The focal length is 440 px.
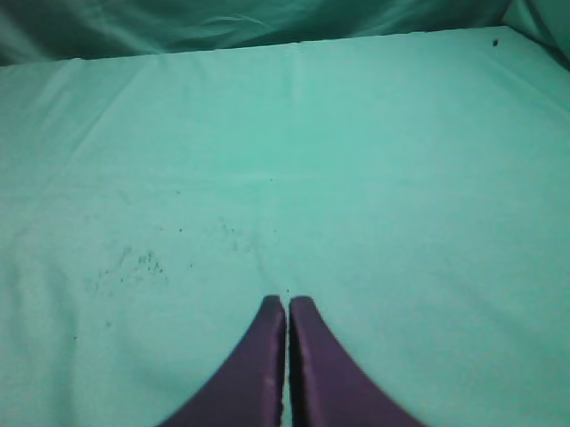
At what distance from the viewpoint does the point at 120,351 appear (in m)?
0.275

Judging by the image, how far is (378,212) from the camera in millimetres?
349

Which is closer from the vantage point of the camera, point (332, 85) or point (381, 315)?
point (381, 315)

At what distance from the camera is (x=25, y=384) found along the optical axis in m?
0.264

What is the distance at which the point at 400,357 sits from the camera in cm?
25.1

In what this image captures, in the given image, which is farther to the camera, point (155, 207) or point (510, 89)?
point (510, 89)

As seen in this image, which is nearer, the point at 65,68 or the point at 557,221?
the point at 557,221

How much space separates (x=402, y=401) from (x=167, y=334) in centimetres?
14.7

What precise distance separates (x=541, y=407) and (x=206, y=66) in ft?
1.851

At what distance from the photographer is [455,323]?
265 mm

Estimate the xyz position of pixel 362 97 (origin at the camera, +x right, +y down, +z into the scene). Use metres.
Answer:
(0.088, -0.116, 0.506)

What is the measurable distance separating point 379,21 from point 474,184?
1.274 ft

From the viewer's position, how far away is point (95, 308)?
30.4 centimetres

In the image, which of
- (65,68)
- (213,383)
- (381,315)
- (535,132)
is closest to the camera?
(213,383)

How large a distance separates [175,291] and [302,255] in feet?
0.309

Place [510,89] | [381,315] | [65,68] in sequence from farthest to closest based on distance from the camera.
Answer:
1. [65,68]
2. [510,89]
3. [381,315]

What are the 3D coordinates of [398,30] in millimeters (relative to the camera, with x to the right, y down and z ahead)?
(167, -251, 660)

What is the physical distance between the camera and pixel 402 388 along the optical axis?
236 mm

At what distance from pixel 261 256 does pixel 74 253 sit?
0.504 ft

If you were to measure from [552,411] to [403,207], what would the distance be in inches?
6.66

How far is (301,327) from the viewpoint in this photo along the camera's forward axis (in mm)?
95

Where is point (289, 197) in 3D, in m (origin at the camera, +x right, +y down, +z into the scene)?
(0.002, 0.000, 0.377)

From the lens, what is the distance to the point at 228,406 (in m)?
0.068
